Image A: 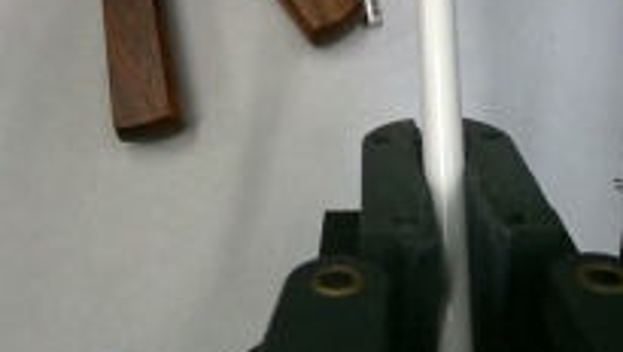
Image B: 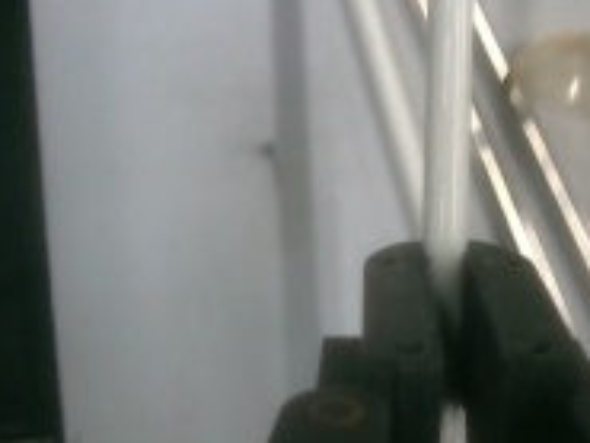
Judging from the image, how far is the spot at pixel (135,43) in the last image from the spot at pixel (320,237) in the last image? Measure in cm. about 5.4 cm
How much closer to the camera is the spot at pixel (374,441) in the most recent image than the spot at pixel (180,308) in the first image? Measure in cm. 9.6 cm
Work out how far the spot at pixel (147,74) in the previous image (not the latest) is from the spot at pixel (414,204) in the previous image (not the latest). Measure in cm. about 9.5 cm
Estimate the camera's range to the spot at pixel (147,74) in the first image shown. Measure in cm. about 15.9 cm
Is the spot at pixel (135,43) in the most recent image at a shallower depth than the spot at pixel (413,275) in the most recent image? no
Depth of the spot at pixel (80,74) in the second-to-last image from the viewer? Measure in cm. about 17.3 cm
